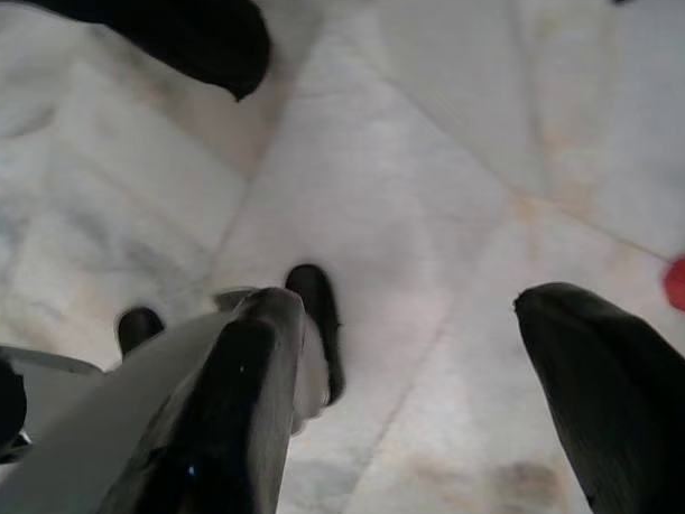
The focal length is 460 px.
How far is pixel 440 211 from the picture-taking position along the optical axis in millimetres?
612

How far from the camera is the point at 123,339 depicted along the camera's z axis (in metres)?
0.64

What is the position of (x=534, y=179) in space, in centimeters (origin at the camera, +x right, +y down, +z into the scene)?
(25.5, -10.3, 60.4)

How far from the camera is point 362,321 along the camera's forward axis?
0.63m

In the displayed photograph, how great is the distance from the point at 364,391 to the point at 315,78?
43.4 cm

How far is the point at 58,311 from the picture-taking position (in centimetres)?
68.0

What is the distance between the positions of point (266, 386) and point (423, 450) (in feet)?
2.09

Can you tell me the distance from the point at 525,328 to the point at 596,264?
59.1 cm

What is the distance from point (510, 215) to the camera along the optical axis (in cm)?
60.8

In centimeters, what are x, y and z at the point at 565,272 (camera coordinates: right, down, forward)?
(29.9, 2.1, 60.8)

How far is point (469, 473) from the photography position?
0.64 m

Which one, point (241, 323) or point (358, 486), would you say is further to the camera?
point (358, 486)

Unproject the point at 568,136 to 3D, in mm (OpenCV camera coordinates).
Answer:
(299, -160, 597)

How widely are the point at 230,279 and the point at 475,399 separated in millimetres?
379

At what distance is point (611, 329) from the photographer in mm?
73

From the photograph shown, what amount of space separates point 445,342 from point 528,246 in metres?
0.17

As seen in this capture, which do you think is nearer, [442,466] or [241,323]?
[241,323]

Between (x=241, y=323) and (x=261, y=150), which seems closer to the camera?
(x=241, y=323)

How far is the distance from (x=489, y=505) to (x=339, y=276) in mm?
386

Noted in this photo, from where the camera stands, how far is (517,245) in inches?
23.93

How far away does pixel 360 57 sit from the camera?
1.989 feet
